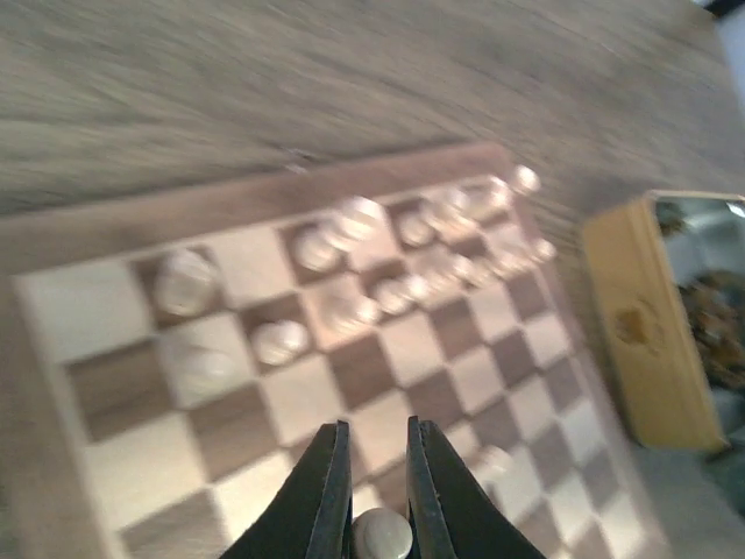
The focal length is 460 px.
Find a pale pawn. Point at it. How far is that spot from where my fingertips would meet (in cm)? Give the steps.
Where the fingertips would meet: pixel (380, 449), depth: about 9.5 cm
Pale pawn: pixel (187, 278), depth: about 14.7 cm
Forward = object depth - fingertip depth = 14.7 - 9.5 = 5.2 cm
Right of the fingertips: about -6.2 cm
Down from the fingertips: about -3.6 cm
Straight-line distance = sqrt(forward^2 + right^2 + down^2) = sqrt(5.2^2 + (-6.2)^2 + (-3.6)^2) = 8.9 cm
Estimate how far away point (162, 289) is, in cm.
17.4
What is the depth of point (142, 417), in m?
0.161
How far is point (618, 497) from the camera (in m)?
0.272
